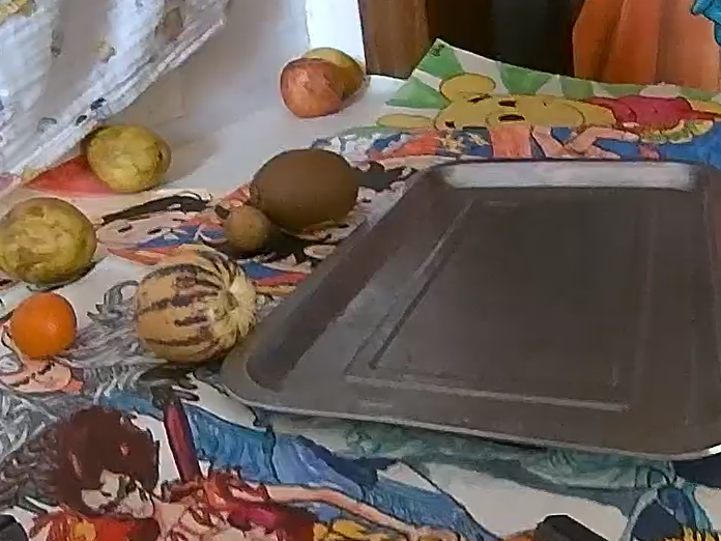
which one is shorter in length in real life, the orange at (x=42, y=325) or the striped fruit at (x=198, y=302)? -> the orange
The tray at (x=531, y=302) is where the striped fruit at (x=198, y=302) has to end up. Which way does it move, left or right? -> right
Imagine someone sliding the striped fruit at (x=198, y=302) over to the orange at (x=42, y=325). Right or left, in the image? -> left
